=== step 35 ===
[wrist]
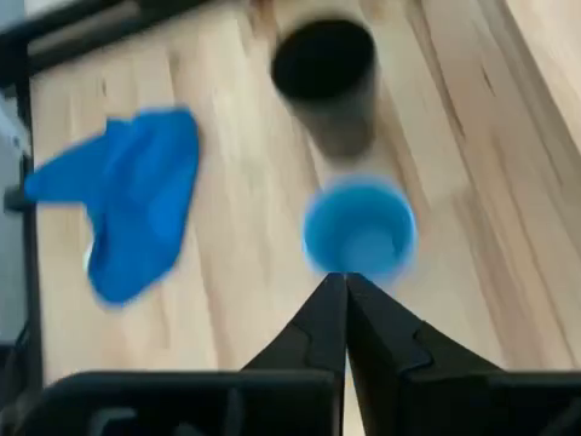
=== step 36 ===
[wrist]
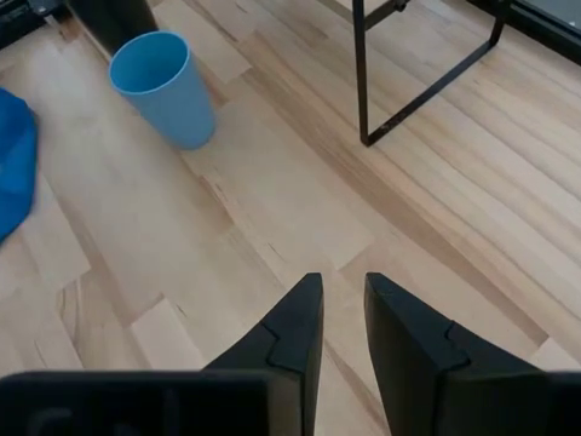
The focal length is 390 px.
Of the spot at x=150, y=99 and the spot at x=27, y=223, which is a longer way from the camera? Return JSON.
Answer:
{"result": "spot at x=27, y=223"}
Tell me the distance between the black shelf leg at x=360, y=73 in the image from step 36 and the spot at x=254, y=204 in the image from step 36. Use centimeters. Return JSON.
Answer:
{"result_cm": 16.2}
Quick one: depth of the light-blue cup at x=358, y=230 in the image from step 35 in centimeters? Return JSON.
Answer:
{"result_cm": 35.6}
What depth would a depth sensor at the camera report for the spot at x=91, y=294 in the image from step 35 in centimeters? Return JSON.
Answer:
{"result_cm": 44.0}
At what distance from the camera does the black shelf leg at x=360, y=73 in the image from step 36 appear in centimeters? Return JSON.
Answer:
{"result_cm": 32.7}
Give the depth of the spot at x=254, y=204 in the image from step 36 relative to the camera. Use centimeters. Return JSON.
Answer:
{"result_cm": 40.4}
